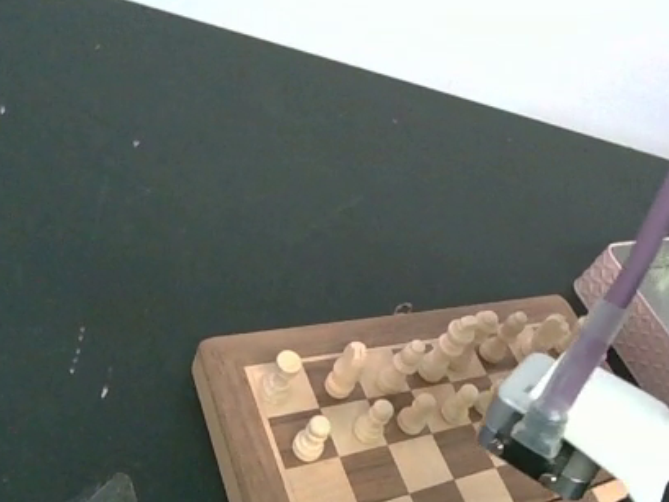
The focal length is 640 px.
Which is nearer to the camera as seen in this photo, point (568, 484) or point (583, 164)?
point (568, 484)

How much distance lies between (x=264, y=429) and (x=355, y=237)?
0.198m

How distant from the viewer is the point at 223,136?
0.521m

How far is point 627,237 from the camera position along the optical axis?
630 millimetres

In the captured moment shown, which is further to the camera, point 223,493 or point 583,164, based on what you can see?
point 583,164

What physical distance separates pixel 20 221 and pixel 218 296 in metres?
0.124

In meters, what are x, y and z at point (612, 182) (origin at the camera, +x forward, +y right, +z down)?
(0.697, 0.310, -0.077)

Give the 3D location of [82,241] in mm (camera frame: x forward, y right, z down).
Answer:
(408, -153, -5)

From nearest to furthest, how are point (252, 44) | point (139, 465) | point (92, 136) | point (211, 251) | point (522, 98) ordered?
point (139, 465) → point (211, 251) → point (92, 136) → point (252, 44) → point (522, 98)

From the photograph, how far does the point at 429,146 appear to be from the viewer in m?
0.615

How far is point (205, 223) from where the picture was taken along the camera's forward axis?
45.2 centimetres

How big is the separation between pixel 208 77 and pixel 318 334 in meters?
0.285

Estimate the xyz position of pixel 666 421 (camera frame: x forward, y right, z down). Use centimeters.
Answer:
(19.7, 10.9, 5.5)

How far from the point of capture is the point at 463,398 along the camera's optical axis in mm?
361

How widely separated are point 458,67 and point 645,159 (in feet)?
0.860

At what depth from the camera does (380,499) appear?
32.4cm

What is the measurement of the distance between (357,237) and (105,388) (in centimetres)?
21.8

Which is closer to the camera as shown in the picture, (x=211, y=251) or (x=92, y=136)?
(x=211, y=251)

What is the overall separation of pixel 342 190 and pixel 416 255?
81mm

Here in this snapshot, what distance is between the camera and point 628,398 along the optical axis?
0.203m

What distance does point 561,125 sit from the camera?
0.793 meters

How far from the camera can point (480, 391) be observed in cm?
39.8

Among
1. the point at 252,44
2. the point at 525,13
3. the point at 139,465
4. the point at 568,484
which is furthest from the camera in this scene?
the point at 525,13
